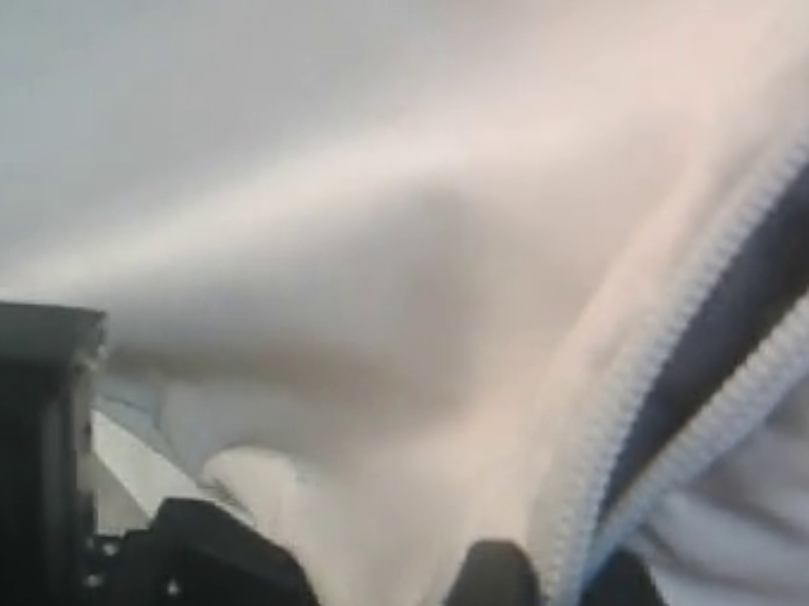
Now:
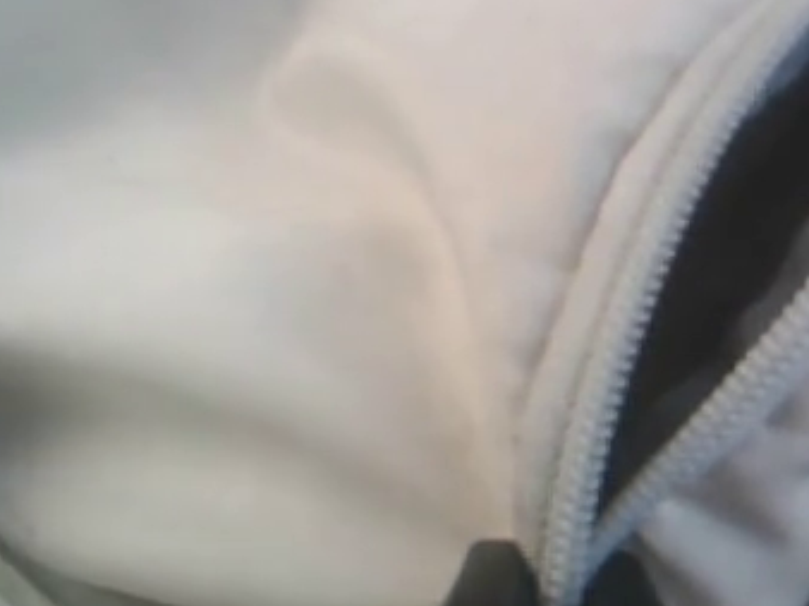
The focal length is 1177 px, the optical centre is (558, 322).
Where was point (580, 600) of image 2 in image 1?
on the gripper
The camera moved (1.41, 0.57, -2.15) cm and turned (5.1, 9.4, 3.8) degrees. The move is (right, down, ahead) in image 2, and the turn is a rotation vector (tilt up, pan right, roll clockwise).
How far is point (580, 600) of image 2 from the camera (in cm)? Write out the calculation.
Match in image 1: it moves with the camera, so can't triangulate
Depth: about 10.4 cm
